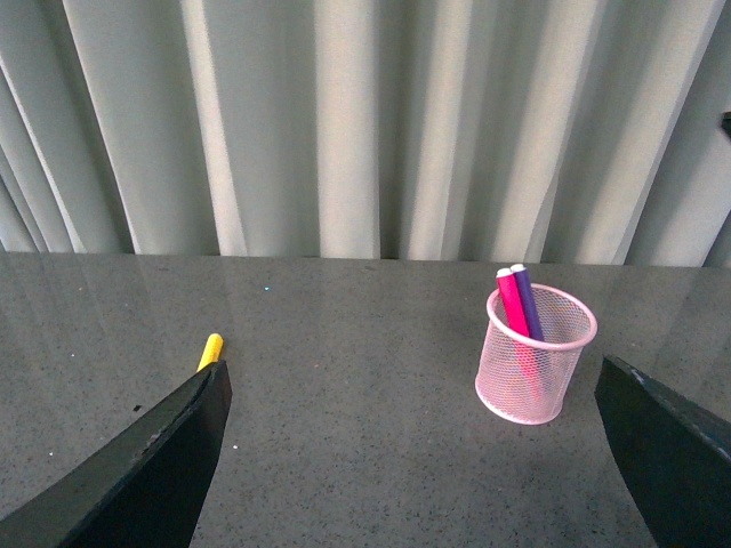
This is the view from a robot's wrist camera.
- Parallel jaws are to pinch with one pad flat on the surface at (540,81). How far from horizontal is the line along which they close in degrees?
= 3
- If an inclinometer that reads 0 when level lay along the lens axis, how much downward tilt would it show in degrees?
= 30
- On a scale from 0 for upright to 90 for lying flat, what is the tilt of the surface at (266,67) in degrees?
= 4
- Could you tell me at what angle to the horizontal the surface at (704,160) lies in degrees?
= 81
